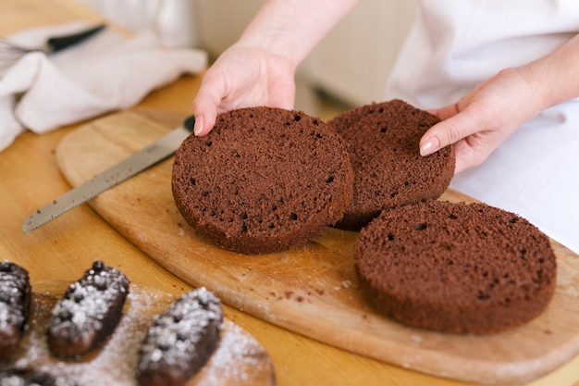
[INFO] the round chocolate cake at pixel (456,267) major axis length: 15cm
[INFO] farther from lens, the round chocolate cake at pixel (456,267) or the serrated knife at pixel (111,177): the serrated knife
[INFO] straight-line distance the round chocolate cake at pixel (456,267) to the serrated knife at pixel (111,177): 34cm
